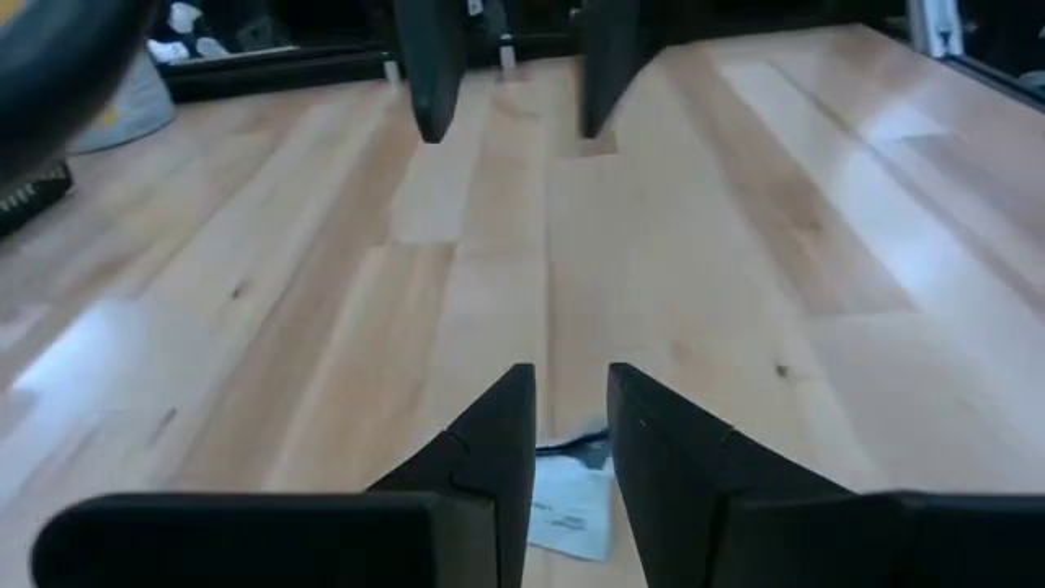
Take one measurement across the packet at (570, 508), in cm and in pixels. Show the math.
Real size ≈ 3.5 cm
Edges: (569, 555), (573, 437)
Size in the image = sqrt((573 - 569)^2 + (555 - 437)^2) = 118 px
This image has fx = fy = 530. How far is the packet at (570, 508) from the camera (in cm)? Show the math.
Distance = focal length * real size / size in the image = 530 * 3.5 / 118 = 15.7 cm
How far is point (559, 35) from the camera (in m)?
0.471
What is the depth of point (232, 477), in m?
0.168
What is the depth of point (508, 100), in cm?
41.0
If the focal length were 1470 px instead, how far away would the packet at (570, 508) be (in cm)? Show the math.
Distance = focal length * real size / size in the image = 1470 * 3.5 / 118 = 43.6 cm
